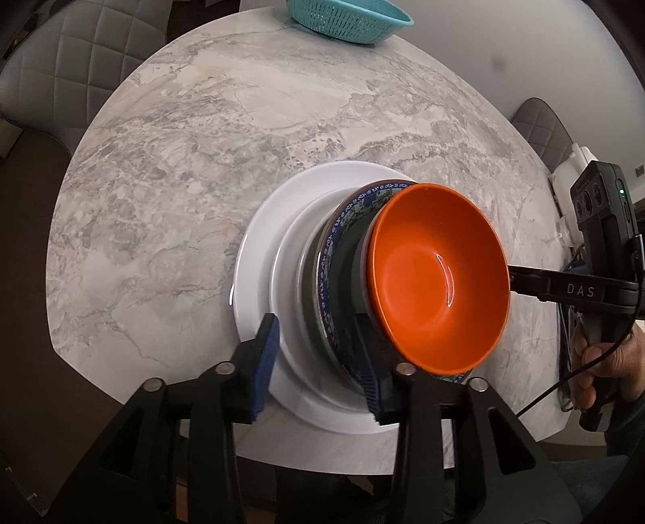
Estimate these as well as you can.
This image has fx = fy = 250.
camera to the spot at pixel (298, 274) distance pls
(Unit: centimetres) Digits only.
15.2
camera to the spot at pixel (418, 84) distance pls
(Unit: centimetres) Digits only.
32.8
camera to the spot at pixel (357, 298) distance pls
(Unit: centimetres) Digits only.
12.3
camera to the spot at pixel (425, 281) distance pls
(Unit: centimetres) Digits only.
15.8
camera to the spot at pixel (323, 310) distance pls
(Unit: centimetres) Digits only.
12.2
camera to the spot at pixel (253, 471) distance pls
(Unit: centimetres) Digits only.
13.6
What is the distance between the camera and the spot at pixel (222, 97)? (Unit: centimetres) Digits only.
20.8
